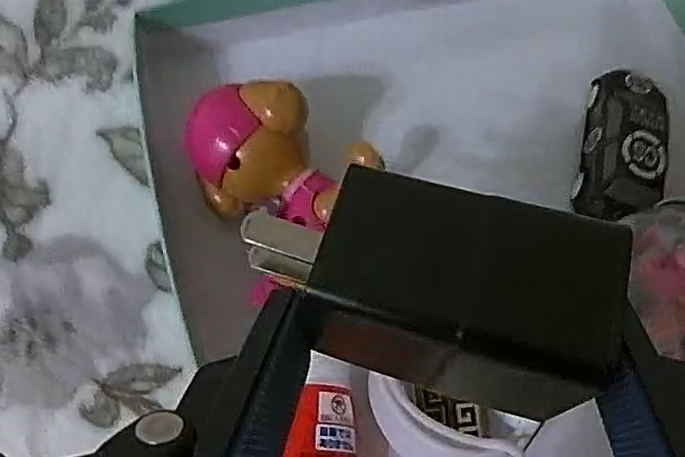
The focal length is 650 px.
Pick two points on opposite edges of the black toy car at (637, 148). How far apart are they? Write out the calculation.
Real size ≈ 3.3 cm
Endpoints: (583, 138), (668, 155)
Size in the image = √((668 - 583)² + (155 - 138)²) = 87 px
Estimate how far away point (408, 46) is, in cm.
26.2
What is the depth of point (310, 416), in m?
0.167
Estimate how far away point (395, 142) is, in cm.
24.0
